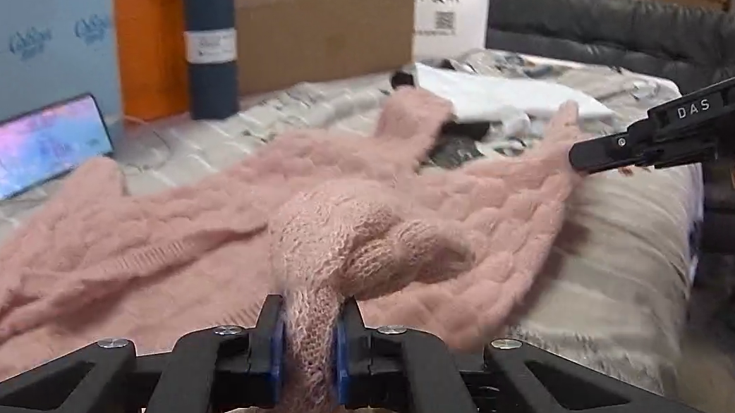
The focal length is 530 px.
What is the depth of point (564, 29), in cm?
185.0
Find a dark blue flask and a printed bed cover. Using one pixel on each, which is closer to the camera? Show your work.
Dark blue flask: at (211, 36), depth ~ 63.0 cm
Printed bed cover: at (624, 257), depth ~ 30.6 cm
Compare the depths: 30.6 < 63.0
Answer: printed bed cover
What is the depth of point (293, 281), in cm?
12.9
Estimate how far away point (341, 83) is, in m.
0.876
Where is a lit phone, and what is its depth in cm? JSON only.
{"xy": [41, 141], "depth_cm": 48.0}
